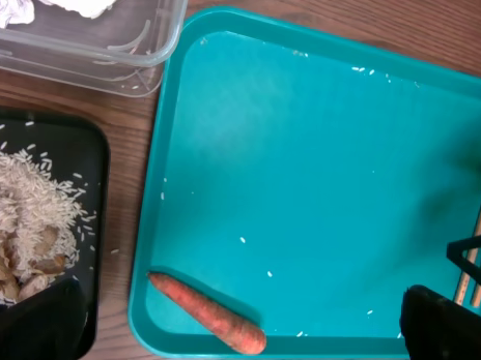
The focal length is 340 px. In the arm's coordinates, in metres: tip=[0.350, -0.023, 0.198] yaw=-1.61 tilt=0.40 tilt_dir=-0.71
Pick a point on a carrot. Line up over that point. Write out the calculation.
Carrot: at (235, 331)
Where the gripper would land: (184, 184)
Offset right in the picture ≈ 0.041 m
Offset up in the picture ≈ -0.129 m
Picture right, in the arm's axes = (cos(yaw), sin(yaw)) = (cos(-1.61), sin(-1.61)) = (-0.039, -0.999)
Picture up, in the arm's axes = (-sin(yaw), cos(yaw)) = (0.999, -0.039)
Move = offset right × picture right + offset up × picture up = 0.041 × (-0.039, -0.999) + (-0.129) × (0.999, -0.039) = (-0.130, -0.036) m
Target = tip + move = (0.350, -0.023) + (-0.130, -0.036) = (0.220, -0.059) m
Distance to move = √((-0.130)² + (-0.036)²) = 0.135 m
Lined up before moving (within 0.02 m)? 0.135 ≥ 0.02, so no
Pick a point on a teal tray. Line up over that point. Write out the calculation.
Teal tray: at (324, 142)
Where the gripper would land: (184, 184)
Offset right in the picture ≈ 0.131 m
Offset up in the picture ≈ 0.037 m
Picture right, in the arm's axes = (cos(yaw), sin(yaw)) = (cos(-1.61), sin(-1.61)) = (-0.039, -0.999)
Picture up, in the arm's axes = (-sin(yaw), cos(yaw)) = (0.999, -0.039)
Move = offset right × picture right + offset up × picture up = 0.131 × (-0.039, -0.999) + 0.037 × (0.999, -0.039) = (0.032, -0.132) m
Target = tip + move = (0.350, -0.023) + (0.032, -0.132) = (0.382, -0.155) m
Distance to move = √(0.032² + (-0.132)²) = 0.136 m
Lined up before moving (within 0.02 m)? 0.136 ≥ 0.02, so no
